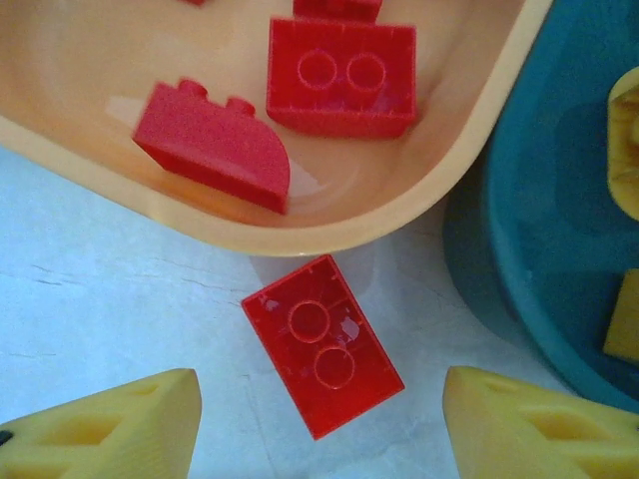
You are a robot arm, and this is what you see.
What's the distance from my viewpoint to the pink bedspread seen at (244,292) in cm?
I don't see a pink bedspread.
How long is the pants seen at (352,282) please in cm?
I can't find the pants in this picture.
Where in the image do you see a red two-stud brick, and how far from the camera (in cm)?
(321,344), 12.1 cm
